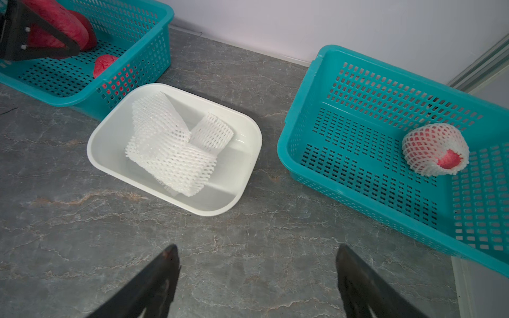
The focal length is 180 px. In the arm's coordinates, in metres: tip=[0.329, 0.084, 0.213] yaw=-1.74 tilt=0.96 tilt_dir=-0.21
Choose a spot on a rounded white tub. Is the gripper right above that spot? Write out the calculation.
Rounded white tub: pixel (91, 149)
Spot straight below the gripper: (247, 257)
Error right in the image ≈ -0.234 m
Error up in the image ≈ 0.126 m
Image right, in the arm's axes = (cos(yaw), sin(yaw)) = (cos(-1.74), sin(-1.74)) = (-0.168, -0.986)
Image up, in the arm's axes = (-sin(yaw), cos(yaw)) = (0.986, -0.168)
Move = error right × image right + error up × image up = -0.234 × (-0.168, -0.986) + 0.126 × (0.986, -0.168) = (0.164, 0.210) m
Target = tip + move = (0.329, 0.084) + (0.164, 0.210) = (0.493, 0.294) m
Distance to move = √(0.164² + 0.210²) = 0.266 m
Lined up (within 0.02 m)? 0.266 ≥ 0.02, so no
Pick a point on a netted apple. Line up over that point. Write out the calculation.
Netted apple: pixel (432, 149)
Spot straight below the gripper: (247, 257)
Error right in the image ≈ 0.302 m
Error up in the image ≈ 0.151 m
Image right, in the arm's axes = (cos(yaw), sin(yaw)) = (cos(-1.74), sin(-1.74)) = (-0.168, -0.986)
Image up, in the arm's axes = (-sin(yaw), cos(yaw)) = (0.986, -0.168)
Move = error right × image right + error up × image up = 0.302 × (-0.168, -0.986) + 0.151 × (0.986, -0.168) = (0.098, -0.323) m
Target = tip + move = (0.329, 0.084) + (0.098, -0.323) = (0.427, -0.239) m
Distance to move = √(0.098² + (-0.323)²) = 0.338 m
Lined up to begin with (within 0.02 m)? 0.338 ≥ 0.02, so no
